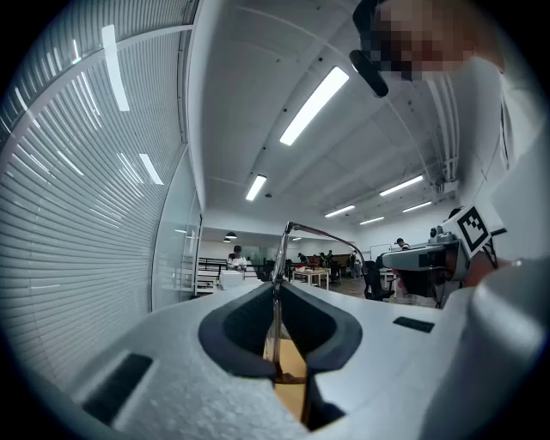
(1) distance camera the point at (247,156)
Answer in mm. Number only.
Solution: 3017
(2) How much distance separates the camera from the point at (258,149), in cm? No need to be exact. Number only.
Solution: 279
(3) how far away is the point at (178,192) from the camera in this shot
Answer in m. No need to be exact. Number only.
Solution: 1.22
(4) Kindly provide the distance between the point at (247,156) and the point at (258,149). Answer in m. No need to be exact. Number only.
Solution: 0.37
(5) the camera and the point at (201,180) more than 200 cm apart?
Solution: yes
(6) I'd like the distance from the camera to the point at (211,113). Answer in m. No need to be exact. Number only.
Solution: 1.86
